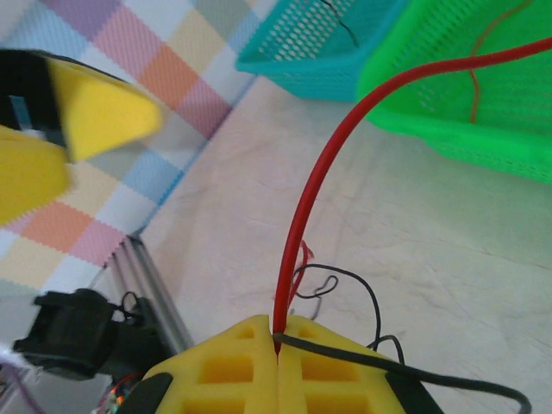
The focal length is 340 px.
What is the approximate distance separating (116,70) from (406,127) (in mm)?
548

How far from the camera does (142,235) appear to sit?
0.654 metres

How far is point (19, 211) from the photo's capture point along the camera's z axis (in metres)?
0.097

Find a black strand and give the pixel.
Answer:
[362,357]

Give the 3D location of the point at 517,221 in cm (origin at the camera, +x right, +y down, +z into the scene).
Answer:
(18.3, 1.0, 25.0)

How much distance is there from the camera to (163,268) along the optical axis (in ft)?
1.779

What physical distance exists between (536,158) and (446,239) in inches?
4.76

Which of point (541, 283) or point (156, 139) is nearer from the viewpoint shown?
point (541, 283)

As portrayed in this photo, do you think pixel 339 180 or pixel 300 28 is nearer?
pixel 339 180

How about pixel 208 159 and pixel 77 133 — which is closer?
pixel 77 133

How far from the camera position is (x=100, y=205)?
658mm

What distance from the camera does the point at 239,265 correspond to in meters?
0.429

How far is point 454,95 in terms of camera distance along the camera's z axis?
0.326m

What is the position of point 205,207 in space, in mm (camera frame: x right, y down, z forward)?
(-108, -1, 553)

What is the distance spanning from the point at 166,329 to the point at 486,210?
39.9cm

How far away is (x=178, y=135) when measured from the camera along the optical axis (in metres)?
0.691

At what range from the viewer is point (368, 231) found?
33.0cm

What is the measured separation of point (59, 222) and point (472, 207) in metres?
0.663
